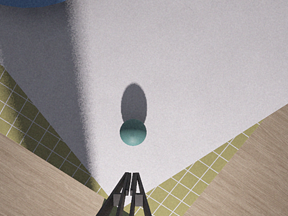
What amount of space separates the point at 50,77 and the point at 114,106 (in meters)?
0.087

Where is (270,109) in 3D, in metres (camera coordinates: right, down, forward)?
(0.157, 0.002, 0.220)

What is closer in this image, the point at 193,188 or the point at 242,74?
the point at 242,74

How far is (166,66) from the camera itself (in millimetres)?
214

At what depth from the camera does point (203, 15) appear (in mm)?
204

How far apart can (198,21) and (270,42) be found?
0.088 m

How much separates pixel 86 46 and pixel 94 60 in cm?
1.9

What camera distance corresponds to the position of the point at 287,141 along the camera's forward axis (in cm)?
105.7

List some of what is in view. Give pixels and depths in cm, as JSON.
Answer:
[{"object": "ball", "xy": [133, 132], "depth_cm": 19.4}]

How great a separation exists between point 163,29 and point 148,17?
0.072 ft

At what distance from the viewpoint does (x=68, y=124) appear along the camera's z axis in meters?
0.227

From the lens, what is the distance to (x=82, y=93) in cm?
22.0

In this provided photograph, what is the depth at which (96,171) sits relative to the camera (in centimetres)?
23.6

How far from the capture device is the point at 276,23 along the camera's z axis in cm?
20.5

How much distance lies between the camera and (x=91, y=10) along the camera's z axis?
0.205m

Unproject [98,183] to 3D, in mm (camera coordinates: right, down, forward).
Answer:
(-62, 104, 239)

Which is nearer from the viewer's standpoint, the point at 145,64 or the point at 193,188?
the point at 145,64
